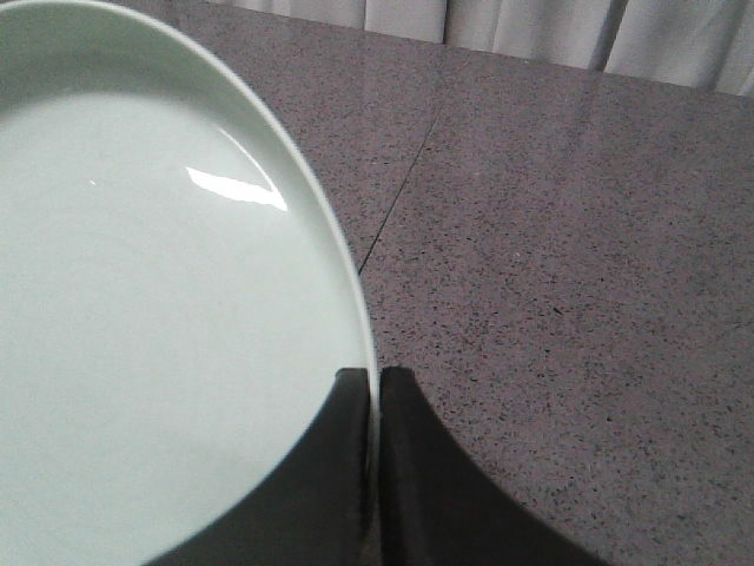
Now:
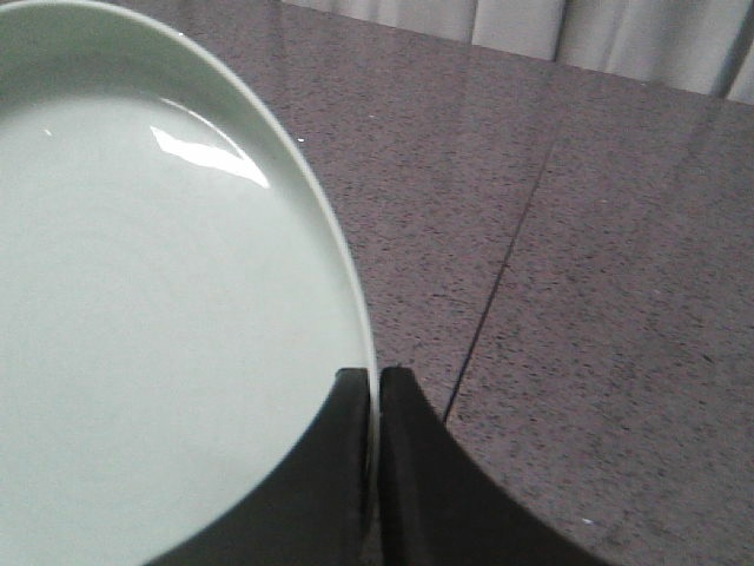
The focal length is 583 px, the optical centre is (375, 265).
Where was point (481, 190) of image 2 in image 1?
[360, 170]
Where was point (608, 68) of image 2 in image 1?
[494, 48]
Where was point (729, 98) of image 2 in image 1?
[606, 70]
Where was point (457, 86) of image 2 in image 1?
[346, 71]
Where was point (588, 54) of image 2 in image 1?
[474, 36]
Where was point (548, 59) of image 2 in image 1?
[437, 42]
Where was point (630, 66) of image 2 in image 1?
[514, 45]
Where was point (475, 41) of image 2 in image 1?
[367, 27]
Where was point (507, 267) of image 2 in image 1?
[378, 241]
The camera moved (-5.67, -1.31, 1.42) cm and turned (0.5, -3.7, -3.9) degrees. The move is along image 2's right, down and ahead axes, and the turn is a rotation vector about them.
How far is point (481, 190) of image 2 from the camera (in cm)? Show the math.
Same point in image 1: (360, 170)
Lens distortion: small
With the camera's turn undone = (360, 170) rotated by (-0.5, 3.7, 3.9) degrees = (404, 176)
Disparity in x = 404 − 481 = -77 px
Pixels from centre = 404 − 375 = 29 px
Depth = (focal length × move right − pixels from centre × move ahead) ÷ disparity = (583 × (-5.67) − 29 × 1.42) ÷ (-77) = (-3305.61 − 41.18) ÷ (-77) = -3346.79 ÷ (-77) = 43.5 cm
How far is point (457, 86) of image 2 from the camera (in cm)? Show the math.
Same point in image 1: (346, 71)
Lens distortion: small
With the camera's turn undone = (346, 71) rotated by (-0.5, 3.7, 3.9) degrees = (397, 76)
Disparity in x = 397 − 457 = -60 px
Pixels from centre = 397 − 375 = 22 px
Depth = (focal length × move right − pixels from centre × move ahead) ÷ disparity = (583 × (-5.67) − 22 × 1.42) ÷ (-60) = (-3305.61 − 31.24) ÷ (-60) = -3336.85 ÷ (-60) = 55.6 cm
